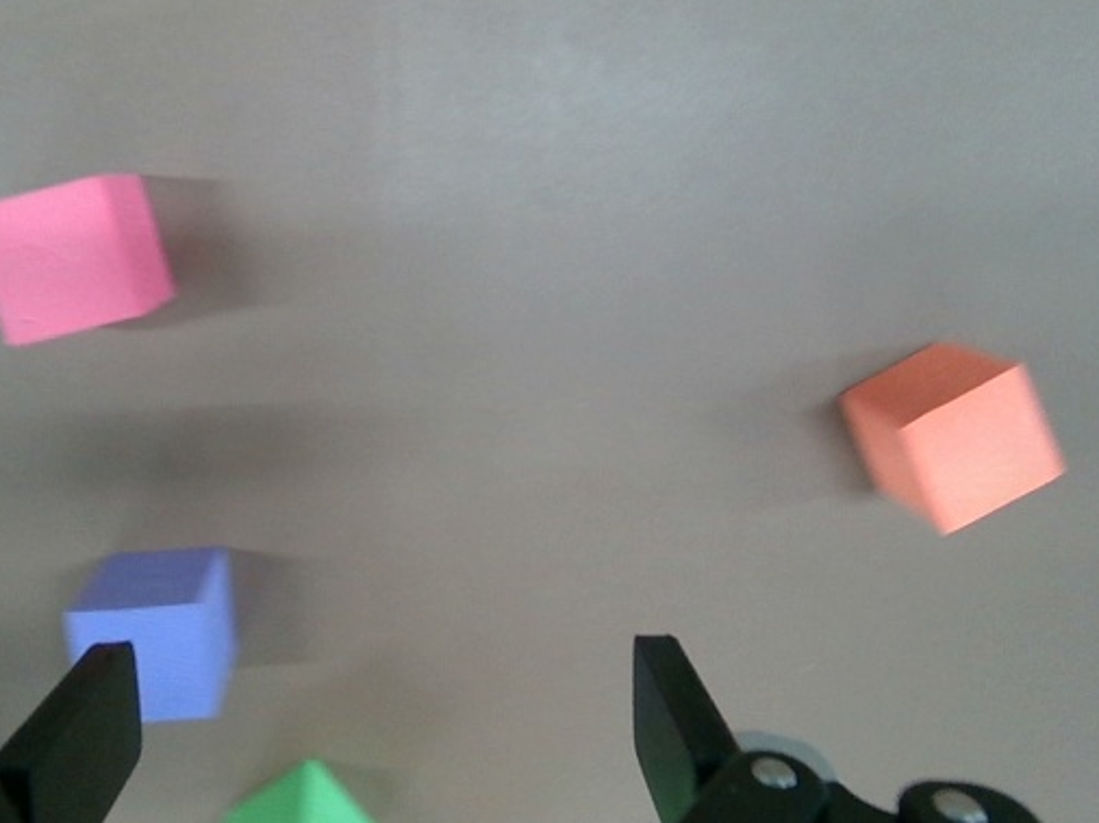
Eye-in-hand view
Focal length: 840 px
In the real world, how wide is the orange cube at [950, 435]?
92 millimetres
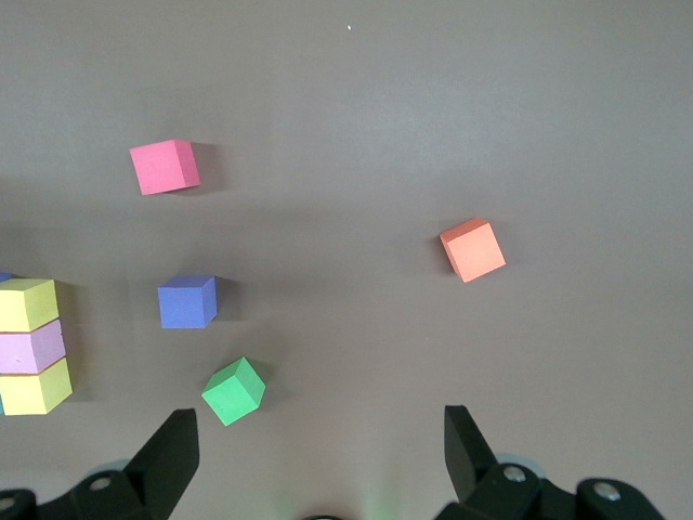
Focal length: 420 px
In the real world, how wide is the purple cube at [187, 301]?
78 millimetres
